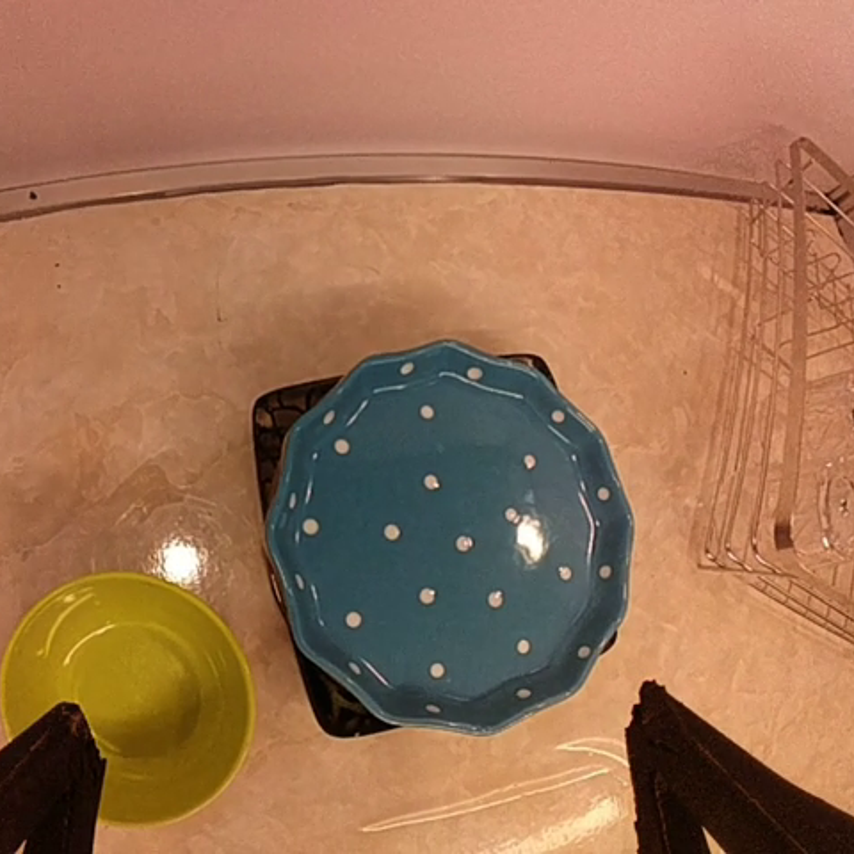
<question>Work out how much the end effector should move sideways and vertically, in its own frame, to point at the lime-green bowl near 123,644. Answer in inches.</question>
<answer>4.4 in to the left, then 5.1 in down</answer>
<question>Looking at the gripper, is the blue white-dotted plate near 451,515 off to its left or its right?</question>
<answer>right</answer>
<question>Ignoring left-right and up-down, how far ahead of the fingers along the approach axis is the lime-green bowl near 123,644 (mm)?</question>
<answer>143 mm</answer>
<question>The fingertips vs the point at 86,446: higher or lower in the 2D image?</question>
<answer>lower</answer>
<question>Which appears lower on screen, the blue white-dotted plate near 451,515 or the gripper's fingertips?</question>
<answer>the gripper's fingertips</answer>
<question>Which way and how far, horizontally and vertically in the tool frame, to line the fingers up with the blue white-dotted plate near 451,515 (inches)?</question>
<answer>1.9 in to the right, then 3.5 in down</answer>
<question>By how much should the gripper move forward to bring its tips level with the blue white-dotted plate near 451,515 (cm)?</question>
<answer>19.9 cm</answer>
